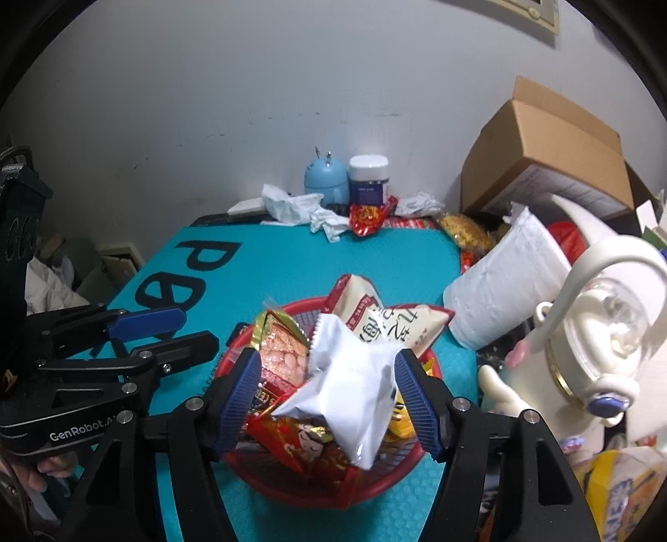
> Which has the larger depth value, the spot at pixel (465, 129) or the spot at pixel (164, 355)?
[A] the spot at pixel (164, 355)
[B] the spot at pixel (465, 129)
B
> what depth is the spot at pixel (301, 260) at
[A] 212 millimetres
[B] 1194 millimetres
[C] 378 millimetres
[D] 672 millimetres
C
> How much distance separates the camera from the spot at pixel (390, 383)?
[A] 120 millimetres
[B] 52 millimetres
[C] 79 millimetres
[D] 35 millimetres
A
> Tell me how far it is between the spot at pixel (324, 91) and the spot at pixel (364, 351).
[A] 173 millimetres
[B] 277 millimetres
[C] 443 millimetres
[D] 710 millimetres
C
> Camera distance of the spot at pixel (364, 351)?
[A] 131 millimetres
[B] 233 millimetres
A
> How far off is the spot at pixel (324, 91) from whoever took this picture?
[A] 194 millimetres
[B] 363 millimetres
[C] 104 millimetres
B
